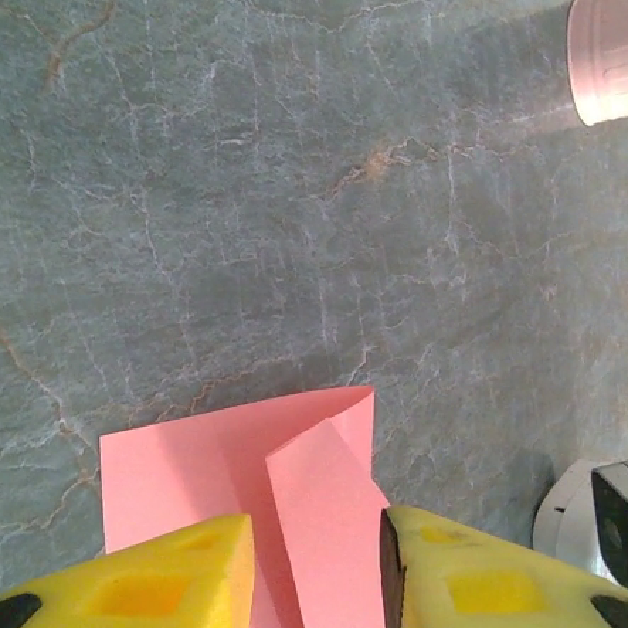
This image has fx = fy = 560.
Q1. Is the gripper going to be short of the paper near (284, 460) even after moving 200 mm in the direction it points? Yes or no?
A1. no

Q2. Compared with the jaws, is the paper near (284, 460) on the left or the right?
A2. My answer: left.

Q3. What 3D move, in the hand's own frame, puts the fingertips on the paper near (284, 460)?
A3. You'd move 11 mm left, 44 mm down and 74 mm forward.

